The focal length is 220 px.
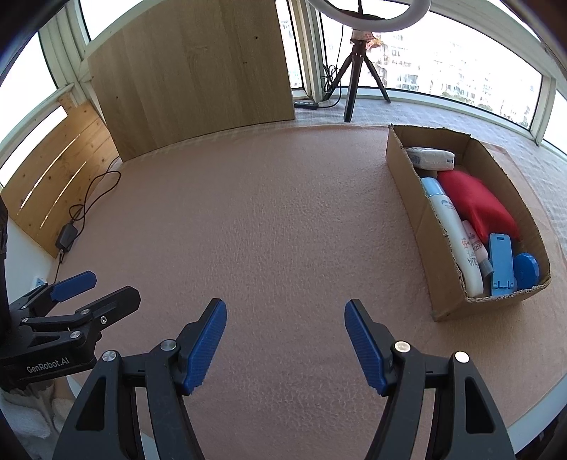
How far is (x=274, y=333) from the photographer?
0.19 metres

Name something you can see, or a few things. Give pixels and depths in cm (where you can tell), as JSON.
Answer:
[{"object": "pink mat", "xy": [276, 219], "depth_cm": 26.5}, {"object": "wooden board", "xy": [199, 78], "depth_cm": 34.5}, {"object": "small pink-labelled tube", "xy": [473, 242]}, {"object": "white bottle", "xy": [453, 233], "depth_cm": 16.4}, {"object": "red pouch", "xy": [478, 205]}, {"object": "white packet", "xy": [431, 157], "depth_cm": 20.8}]

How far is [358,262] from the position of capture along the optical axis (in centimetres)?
21.7

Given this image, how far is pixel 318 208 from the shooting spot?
0.26 metres

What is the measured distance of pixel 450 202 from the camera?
0.603ft

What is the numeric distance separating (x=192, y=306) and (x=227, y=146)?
0.32 metres

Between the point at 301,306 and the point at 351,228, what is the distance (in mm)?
106

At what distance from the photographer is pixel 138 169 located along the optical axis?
1.470 feet

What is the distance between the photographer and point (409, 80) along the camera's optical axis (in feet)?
1.30

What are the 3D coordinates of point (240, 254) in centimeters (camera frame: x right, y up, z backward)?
(-5.1, -1.0, -24.7)

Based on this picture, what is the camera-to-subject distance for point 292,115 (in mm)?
409

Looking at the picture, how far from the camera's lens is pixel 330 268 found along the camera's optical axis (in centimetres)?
21.9

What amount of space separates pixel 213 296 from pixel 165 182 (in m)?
0.28

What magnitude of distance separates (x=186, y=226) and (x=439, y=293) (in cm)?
31.6

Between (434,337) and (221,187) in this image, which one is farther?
(221,187)

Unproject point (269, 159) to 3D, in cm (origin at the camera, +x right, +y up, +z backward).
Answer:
(-2.5, 14.2, -34.0)

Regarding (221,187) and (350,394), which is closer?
(350,394)

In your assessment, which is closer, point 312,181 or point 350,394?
point 350,394
